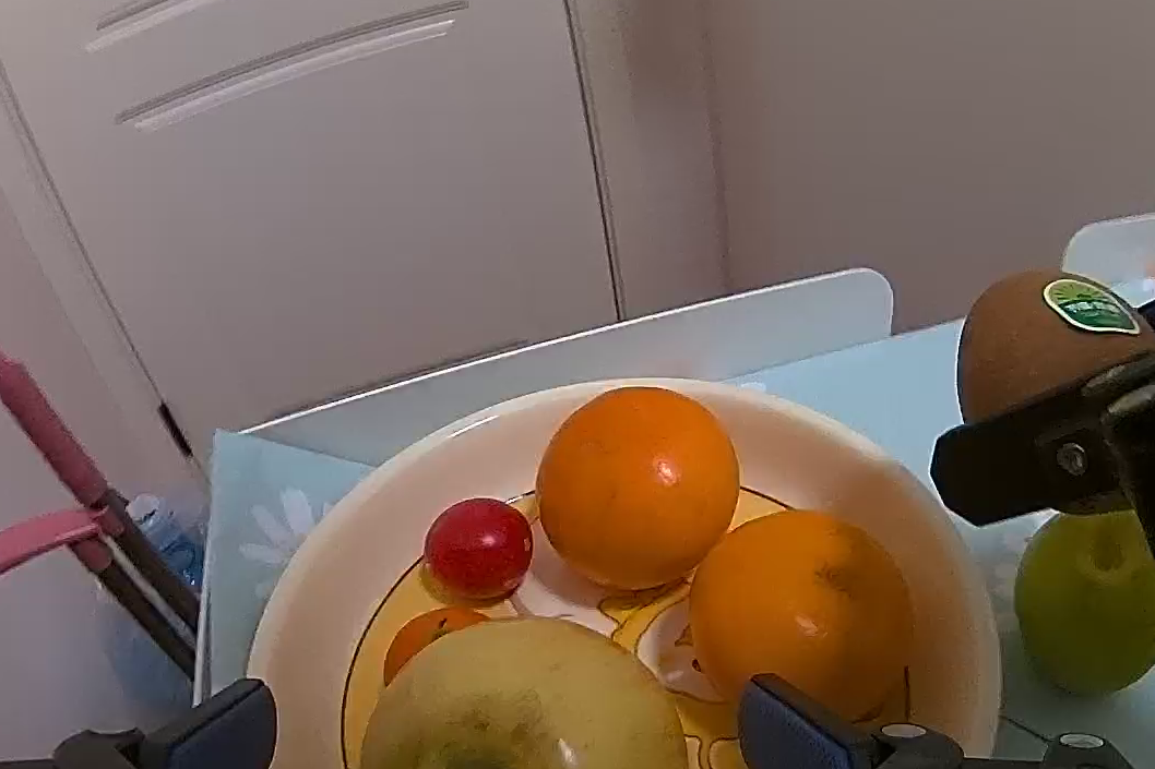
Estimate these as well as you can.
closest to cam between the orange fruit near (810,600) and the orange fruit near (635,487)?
the orange fruit near (810,600)
